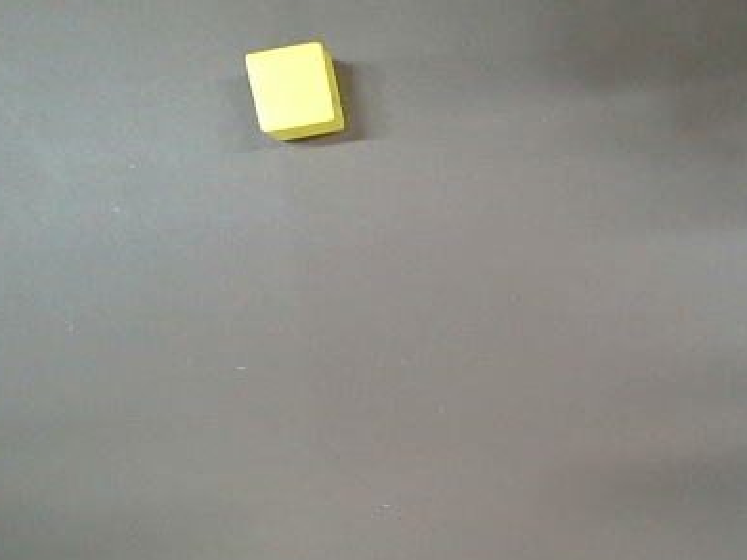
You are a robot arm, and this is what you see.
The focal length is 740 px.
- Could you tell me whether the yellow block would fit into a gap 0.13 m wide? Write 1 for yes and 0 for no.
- 1
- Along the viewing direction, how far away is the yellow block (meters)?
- about 0.463 m
